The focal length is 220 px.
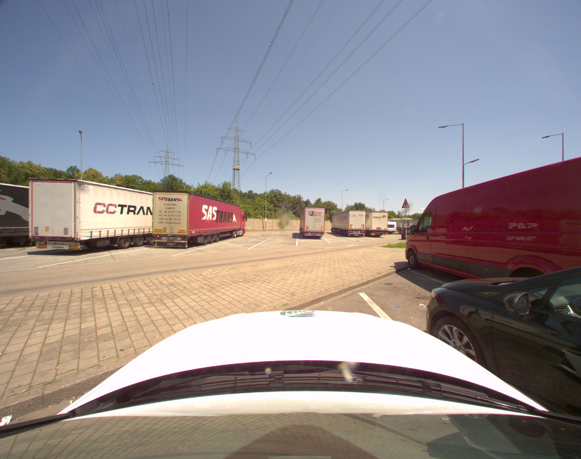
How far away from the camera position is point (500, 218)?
429 centimetres

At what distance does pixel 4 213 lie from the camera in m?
13.2

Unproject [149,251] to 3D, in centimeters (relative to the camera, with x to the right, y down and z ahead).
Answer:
(-933, 147, 1396)

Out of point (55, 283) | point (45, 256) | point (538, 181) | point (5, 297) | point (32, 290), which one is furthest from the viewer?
point (45, 256)

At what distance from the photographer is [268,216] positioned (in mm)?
52844

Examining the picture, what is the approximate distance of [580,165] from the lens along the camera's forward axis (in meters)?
3.08

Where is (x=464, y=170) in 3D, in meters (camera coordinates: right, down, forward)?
(17.76, -5.98, 22.72)

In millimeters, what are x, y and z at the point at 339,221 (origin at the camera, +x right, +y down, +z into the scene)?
(8051, -1134, 39066)

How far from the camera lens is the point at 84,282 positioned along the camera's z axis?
6109 mm

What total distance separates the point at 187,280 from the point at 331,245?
1431cm

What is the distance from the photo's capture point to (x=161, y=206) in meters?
15.0

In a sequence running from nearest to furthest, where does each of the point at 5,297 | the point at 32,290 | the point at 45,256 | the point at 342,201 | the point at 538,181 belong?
the point at 538,181
the point at 5,297
the point at 32,290
the point at 45,256
the point at 342,201

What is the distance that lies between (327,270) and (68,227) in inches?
541

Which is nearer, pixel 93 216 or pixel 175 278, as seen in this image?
pixel 175 278

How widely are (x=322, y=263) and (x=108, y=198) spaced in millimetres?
13691

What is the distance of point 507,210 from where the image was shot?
415 centimetres

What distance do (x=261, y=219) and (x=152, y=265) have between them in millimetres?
39677

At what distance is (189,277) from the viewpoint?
6.16 meters

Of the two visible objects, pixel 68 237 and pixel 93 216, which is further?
pixel 93 216

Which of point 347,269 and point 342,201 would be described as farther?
point 342,201

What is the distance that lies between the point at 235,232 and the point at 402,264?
70.4ft

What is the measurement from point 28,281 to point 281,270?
741 centimetres

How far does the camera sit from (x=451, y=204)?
5.91m
